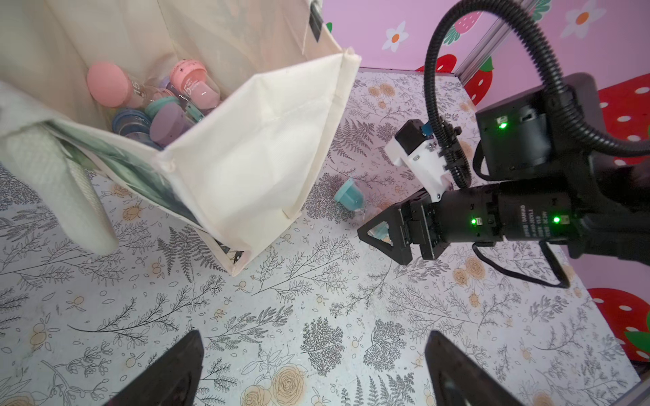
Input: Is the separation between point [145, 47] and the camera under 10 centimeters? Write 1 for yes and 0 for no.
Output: 0
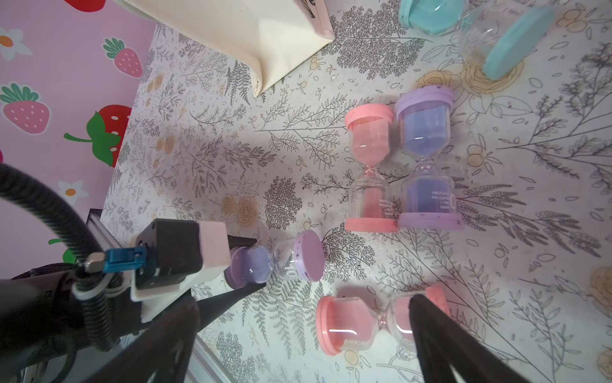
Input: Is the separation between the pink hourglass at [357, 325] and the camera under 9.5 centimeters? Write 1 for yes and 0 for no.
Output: 0
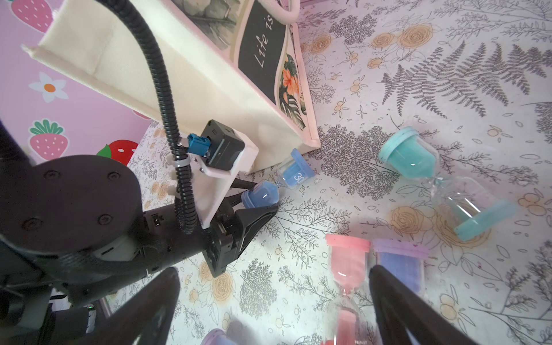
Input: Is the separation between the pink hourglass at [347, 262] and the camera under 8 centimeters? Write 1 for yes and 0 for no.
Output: 0
